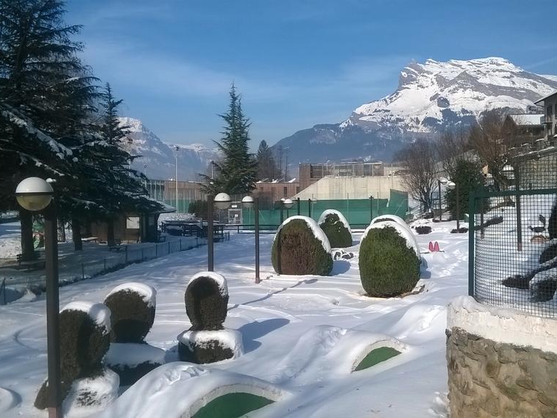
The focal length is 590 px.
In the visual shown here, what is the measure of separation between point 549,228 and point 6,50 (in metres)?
24.2

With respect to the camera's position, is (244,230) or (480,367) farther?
(244,230)

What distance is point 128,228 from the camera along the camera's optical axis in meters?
42.0

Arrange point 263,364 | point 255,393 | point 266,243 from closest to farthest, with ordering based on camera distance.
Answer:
1. point 255,393
2. point 263,364
3. point 266,243

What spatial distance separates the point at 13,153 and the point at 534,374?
73.9 ft

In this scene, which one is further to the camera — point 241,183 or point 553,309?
point 241,183

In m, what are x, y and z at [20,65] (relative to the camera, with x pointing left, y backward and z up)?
(10.76, -25.12, 5.97)

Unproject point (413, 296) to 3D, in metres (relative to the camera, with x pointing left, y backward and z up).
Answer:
(-3.73, -16.32, -2.42)

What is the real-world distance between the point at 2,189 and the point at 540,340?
2142cm

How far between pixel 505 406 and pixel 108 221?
28021 mm

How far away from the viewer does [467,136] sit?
205ft

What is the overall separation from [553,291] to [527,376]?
108 cm

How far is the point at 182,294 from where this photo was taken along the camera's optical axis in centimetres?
1792

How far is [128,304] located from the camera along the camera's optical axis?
10.2m

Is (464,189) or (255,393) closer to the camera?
(255,393)

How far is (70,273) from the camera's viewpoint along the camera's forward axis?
78.2 ft

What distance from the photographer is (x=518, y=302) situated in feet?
18.7

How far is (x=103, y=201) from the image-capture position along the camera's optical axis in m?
29.7

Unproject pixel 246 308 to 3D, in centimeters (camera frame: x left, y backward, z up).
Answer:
(85, -1583, -264)

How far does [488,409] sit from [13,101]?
23305 millimetres

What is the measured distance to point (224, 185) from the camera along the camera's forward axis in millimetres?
59717

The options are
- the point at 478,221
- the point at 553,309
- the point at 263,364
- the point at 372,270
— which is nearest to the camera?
the point at 553,309

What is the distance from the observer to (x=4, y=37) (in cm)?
2444
